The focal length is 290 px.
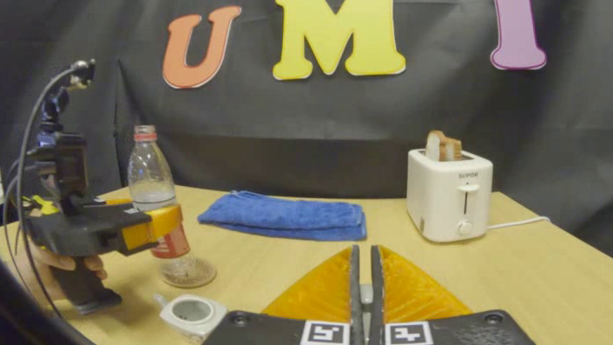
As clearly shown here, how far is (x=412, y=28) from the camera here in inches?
21.44

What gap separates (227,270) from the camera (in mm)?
416

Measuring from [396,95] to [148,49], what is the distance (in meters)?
0.926

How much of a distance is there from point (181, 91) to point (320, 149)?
515mm

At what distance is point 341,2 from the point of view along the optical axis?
601 millimetres

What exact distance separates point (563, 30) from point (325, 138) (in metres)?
0.695

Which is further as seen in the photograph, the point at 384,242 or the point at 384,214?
the point at 384,214

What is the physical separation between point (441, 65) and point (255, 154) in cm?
54.7

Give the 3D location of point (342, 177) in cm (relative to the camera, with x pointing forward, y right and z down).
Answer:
(70.9, 9.1, 1.6)

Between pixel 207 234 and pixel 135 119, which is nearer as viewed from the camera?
pixel 207 234

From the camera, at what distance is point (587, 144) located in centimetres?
41.5

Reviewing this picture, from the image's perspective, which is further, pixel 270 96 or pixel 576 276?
pixel 270 96

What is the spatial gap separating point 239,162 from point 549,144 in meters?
0.829

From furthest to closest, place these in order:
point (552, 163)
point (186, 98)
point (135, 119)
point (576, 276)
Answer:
1. point (135, 119)
2. point (186, 98)
3. point (552, 163)
4. point (576, 276)

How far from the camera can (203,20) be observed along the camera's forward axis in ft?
2.533

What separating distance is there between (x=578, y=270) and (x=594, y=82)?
1.723 feet

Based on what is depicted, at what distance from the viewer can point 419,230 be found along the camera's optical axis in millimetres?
499

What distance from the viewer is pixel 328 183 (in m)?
0.727

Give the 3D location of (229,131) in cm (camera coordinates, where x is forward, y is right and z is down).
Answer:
(77.1, -22.4, -12.3)

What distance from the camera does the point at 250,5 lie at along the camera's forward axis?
2.305ft

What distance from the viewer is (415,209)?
0.535m

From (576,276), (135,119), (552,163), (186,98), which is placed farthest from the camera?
(135,119)

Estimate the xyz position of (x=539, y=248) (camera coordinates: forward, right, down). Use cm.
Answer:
(33.3, 37.3, 17.4)
